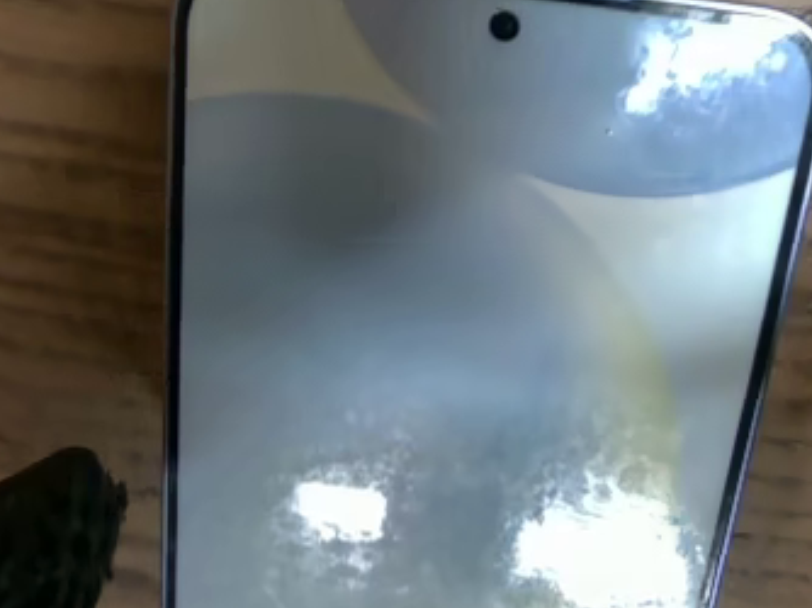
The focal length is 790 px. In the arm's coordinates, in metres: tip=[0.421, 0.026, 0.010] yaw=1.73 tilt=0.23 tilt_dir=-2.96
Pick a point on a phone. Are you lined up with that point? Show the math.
Phone: at (485, 285)
Spot straight below the gripper: (492, 421)
Gap right in the picture ≈ -0.002 m
Gap up in the picture ≈ 0.021 m
Picture right, in the arm's axes = (cos(yaw), sin(yaw)) = (cos(1.73), sin(1.73)) = (-0.159, 0.987)
Picture up, in the arm's axes = (-sin(yaw), cos(yaw)) = (-0.987, -0.159)
Move = gap right × picture right + gap up × picture up = -0.002 × (-0.159, 0.987) + 0.021 × (-0.987, -0.159) = (-0.020, -0.005) m
Target = tip + move = (0.421, 0.026) + (-0.020, -0.005) = (0.401, 0.021) m
Distance to move = √((-0.020)² + (-0.005)²) = 0.021 m
Lined up (within 0.02 m)? 0.021 ≥ 0.02, so no
